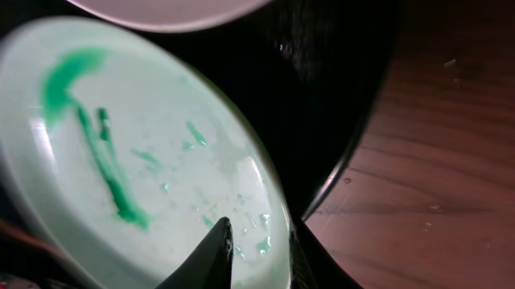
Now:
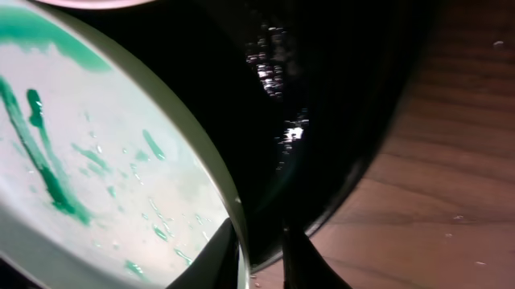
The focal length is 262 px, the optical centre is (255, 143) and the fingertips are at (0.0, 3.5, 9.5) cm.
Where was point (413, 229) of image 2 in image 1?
[398, 219]
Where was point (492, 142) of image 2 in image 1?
[453, 140]
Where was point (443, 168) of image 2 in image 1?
[418, 163]
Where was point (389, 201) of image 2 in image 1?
[377, 191]
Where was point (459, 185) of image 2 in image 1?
[432, 177]
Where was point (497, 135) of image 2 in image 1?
[456, 134]
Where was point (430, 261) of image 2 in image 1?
[415, 249]
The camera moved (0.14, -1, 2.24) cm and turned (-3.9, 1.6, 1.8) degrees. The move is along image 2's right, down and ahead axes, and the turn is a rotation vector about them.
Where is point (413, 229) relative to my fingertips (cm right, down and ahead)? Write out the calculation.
In image 1: (398, 219)
Lens distortion: small
With the camera's turn undone = (398, 219) rotated by (3.9, -1.6, -1.8) degrees = (388, 195)
Disparity in y = 195 - 229 = -34 px
Pixels from centre = 195 - 143 = 52 px
Depth = (focal length * move down - pixels from centre * move ahead) / disparity = (262 * (-1) - 52 * 2.24) / (-34) = (-262 - 116.48) / (-34) = -378.48 / (-34) = 11.1 cm
Right of the camera = (x - centre x) * depth / focal length = (413 - 255) * 11.1 / 262 = 6.7 cm
Down from the camera = (y - centre y) * depth / focal length = (229 - 143) * 11.1 / 262 = 3.6 cm
From the fingertips = (right, down, depth) - fingertips = (6.7, 3.6, 11.1) - (0.0, 3.5, 9.5) = (6.7, 0.1, 1.6) cm
Would the fingertips close on that exact spot? no
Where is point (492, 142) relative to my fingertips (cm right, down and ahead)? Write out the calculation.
In image 1: (453, 140)
Lens distortion: small
With the camera's turn undone = (453, 140) rotated by (3.9, -1.6, -1.8) degrees = (442, 116)
Disparity in x = 442 - 492 = -50 px
Pixels from centre = 442 - 255 = 187 px
Depth = (focal length * move right - pixels from centre * move ahead) / disparity = (262 * 0.14 - 187 * 2.24) / (-50) = (36.68 - 418.88) / (-50) = -382.2 / (-50) = 7.6 cm
Right of the camera = (x - centre x) * depth / focal length = (492 - 255) * 7.6 / 262 = 6.9 cm
Down from the camera = (y - centre y) * depth / focal length = (142 - 143) * 7.6 / 262 = 0.0 cm
From the fingertips = (right, down, depth) - fingertips = (6.9, 0.0, 7.6) - (0.0, 3.5, 9.5) = (6.9, -3.5, -1.9) cm
Would the fingertips close on that exact spot? no
